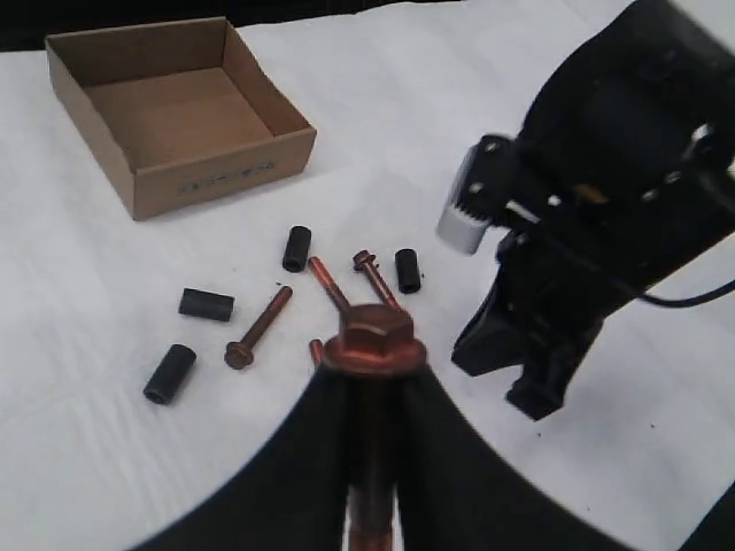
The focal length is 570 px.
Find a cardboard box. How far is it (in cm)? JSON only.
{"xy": [190, 178], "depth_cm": 40.2}
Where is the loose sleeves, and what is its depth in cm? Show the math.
Pixel: (207, 305)
Edge pixels: (181, 300), (233, 310)
Apparent size = √((233 − 181)² + (310 − 300)²) = 53 px
Physical size ≈ 3.4 cm
Depth = focal length × physical size ÷ apparent size = 570 × 3.4 ÷ 53 = 36.6 cm
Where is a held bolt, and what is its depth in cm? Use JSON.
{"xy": [371, 340], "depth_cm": 10.2}
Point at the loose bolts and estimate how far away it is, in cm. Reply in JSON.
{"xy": [260, 327], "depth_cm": 38.3}
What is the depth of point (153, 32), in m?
0.46
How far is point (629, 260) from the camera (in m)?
0.25
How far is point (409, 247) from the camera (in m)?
0.49
